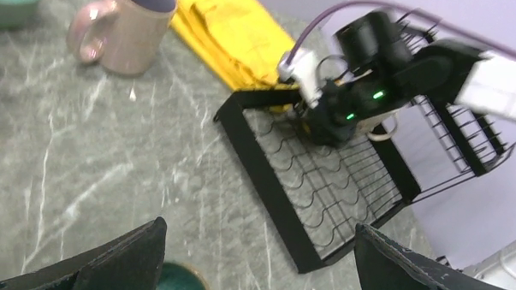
Prompt: Which side should I shove the handle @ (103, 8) from, left or right, so it slides out of the frame across the closer side edge?
Response: right

Prompt: If I flick the handle sideways toward whichever left-or-right border of the image is closest, does it go right or left?
Response: left

Prompt: Fill the blank with left or right so the sentence is incorrect for the camera view: 'The gripper is not to the ___ of the mug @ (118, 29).'
Response: right

Prompt: To push the mug off the farther of the photo's left and right edges, which side of it do I poke, left or right?
Response: left

